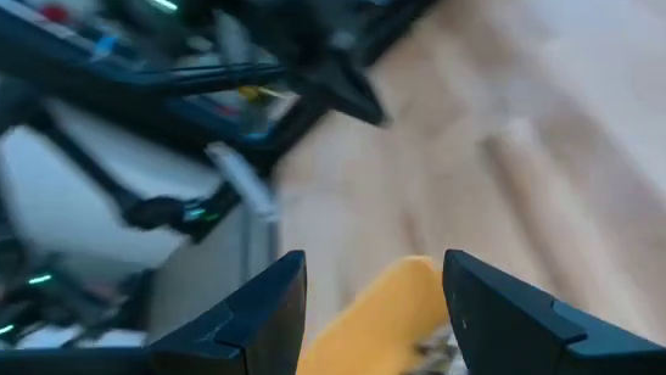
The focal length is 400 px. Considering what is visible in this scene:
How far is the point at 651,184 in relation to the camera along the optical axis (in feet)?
0.785

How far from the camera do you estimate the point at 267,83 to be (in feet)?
0.991

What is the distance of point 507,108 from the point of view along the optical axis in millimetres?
345

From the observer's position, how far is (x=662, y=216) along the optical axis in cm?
22.9

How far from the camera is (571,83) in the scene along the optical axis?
30.6 centimetres

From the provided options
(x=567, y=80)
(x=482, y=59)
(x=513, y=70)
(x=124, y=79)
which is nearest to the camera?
(x=567, y=80)

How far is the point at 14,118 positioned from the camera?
535 millimetres

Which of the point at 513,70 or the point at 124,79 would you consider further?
the point at 124,79

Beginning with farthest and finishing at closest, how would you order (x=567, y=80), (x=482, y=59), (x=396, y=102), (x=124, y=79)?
(x=124, y=79), (x=396, y=102), (x=482, y=59), (x=567, y=80)

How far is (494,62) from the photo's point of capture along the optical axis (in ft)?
1.226

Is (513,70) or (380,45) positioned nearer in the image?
(513,70)

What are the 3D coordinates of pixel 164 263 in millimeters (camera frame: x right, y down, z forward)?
(-1435, 653, 3376)

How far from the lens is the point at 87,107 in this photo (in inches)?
21.33

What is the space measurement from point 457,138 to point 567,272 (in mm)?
163

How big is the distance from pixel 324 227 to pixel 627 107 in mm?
328

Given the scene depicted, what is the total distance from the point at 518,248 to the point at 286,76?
0.227 m

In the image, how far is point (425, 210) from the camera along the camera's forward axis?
37.5 centimetres

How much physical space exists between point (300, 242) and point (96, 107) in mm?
333

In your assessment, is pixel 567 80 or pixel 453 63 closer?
pixel 567 80

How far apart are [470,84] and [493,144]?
0.260 ft

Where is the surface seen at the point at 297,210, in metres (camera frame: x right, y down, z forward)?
(-0.049, 0.032, 0.557)

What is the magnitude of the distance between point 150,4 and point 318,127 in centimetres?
35.3

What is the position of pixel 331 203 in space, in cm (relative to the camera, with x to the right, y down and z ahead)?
(-0.1, 2.1, 49.9)
